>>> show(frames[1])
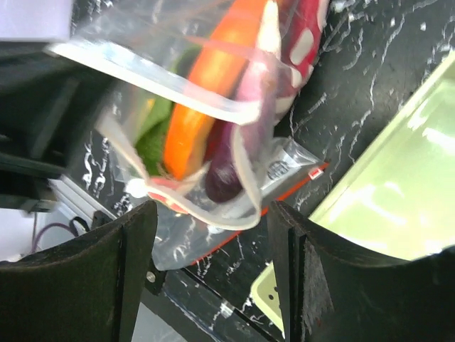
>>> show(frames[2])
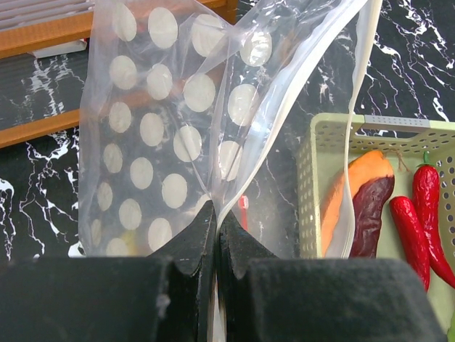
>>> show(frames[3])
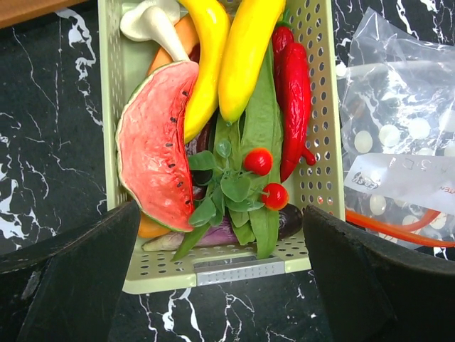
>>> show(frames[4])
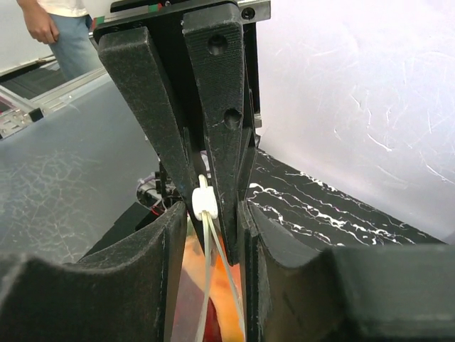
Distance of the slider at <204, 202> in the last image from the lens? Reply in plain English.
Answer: The estimated depth of the slider at <204, 202> in the last image from the camera is 5.6 in.
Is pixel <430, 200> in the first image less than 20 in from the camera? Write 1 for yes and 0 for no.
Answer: 1
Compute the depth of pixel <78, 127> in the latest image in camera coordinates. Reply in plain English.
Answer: The distance between the lens and pixel <78, 127> in the latest image is 28.3 in.
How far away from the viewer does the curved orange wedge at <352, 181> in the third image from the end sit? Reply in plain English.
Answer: By my estimate, the curved orange wedge at <352, 181> in the third image from the end is 14.3 in from the camera.
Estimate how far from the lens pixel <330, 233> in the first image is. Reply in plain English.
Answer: Pixel <330, 233> in the first image lies at roughly 3.7 in from the camera.
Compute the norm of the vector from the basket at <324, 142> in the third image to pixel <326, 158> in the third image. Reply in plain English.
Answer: As the crow flies, the basket at <324, 142> in the third image to pixel <326, 158> in the third image is 0.6 in.
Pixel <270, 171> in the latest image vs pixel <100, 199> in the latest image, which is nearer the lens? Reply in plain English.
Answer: Between pixel <270, 171> in the latest image and pixel <100, 199> in the latest image, the one closer to the camera is pixel <100, 199> in the latest image.
